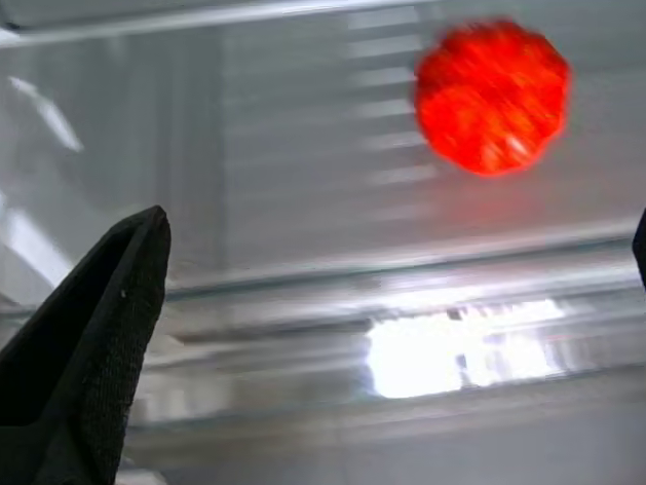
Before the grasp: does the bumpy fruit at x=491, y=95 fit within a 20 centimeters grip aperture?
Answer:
Yep.
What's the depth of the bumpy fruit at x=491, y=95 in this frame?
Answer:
35.6 centimeters.
